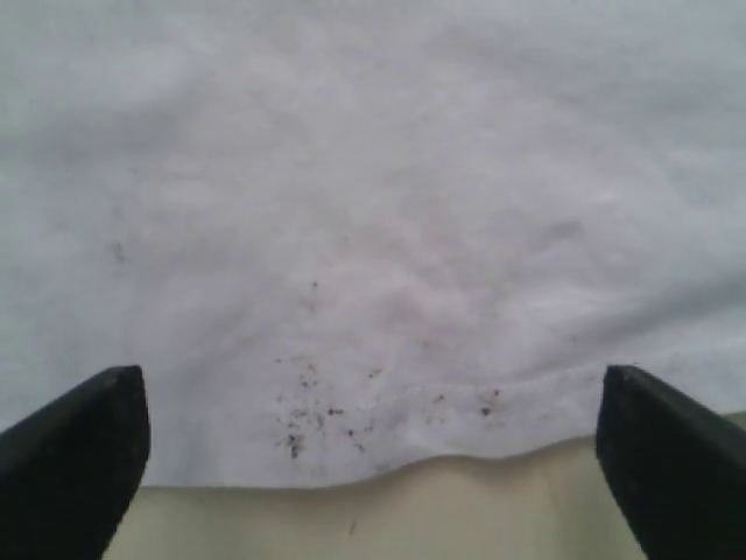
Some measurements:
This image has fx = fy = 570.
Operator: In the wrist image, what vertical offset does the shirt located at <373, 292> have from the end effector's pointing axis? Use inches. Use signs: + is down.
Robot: -0.6
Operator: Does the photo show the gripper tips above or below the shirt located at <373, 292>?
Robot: below
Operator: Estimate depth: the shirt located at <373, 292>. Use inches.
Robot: 5.4
